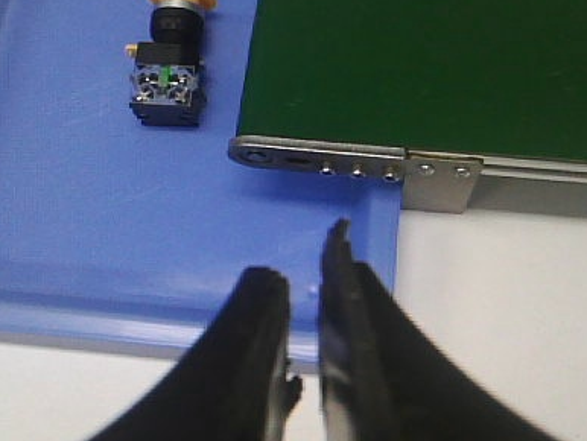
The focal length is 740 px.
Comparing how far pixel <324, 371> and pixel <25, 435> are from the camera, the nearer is pixel <324, 371>.
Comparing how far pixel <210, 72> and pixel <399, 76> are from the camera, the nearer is pixel <399, 76>.
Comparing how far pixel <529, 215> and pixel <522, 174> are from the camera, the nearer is pixel <522, 174>.
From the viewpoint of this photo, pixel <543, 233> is 37.9cm away.
